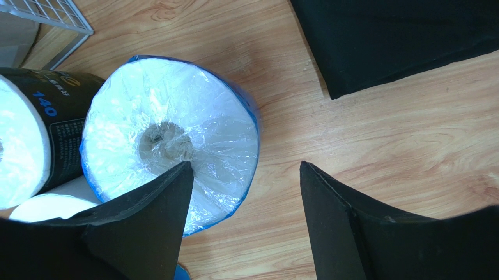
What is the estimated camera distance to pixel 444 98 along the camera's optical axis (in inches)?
8.77

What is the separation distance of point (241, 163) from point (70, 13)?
0.779 ft

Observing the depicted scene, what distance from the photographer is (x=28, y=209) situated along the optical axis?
0.560ft

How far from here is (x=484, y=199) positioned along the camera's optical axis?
0.237 metres

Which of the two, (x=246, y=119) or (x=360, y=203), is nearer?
(x=360, y=203)

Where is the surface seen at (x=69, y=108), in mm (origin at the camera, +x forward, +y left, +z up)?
(187, 133, 23)

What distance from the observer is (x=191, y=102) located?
142mm

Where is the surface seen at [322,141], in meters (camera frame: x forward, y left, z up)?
(0.242, -0.074, -0.002)

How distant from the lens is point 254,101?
9.51 inches

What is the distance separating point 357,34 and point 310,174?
14.5cm

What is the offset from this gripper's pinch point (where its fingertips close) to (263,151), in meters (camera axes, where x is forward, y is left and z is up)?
(0.101, -0.018, 0.004)

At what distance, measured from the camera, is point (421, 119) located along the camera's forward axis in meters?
0.228

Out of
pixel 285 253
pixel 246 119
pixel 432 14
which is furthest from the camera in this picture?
pixel 285 253

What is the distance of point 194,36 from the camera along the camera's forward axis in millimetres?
235

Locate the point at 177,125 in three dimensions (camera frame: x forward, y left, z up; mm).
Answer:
(145, 39, 8)

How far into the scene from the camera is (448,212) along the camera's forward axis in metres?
0.243

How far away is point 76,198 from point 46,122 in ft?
0.180

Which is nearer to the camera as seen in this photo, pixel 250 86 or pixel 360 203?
pixel 360 203

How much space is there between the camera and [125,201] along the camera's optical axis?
0.088 metres

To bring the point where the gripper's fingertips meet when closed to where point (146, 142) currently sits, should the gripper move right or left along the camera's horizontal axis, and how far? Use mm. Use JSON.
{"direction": "left", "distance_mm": 59}

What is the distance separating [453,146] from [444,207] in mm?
61

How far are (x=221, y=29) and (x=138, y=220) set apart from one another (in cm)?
20.0

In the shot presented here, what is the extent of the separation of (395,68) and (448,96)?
0.063 meters

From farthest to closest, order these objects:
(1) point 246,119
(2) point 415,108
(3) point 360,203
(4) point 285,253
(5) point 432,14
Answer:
1. (4) point 285,253
2. (2) point 415,108
3. (5) point 432,14
4. (1) point 246,119
5. (3) point 360,203

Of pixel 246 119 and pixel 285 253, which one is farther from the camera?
pixel 285 253

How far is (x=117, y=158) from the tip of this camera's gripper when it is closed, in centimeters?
7.8

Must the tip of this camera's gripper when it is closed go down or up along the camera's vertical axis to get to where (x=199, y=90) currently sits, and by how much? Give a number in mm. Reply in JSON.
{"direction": "up", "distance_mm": 44}
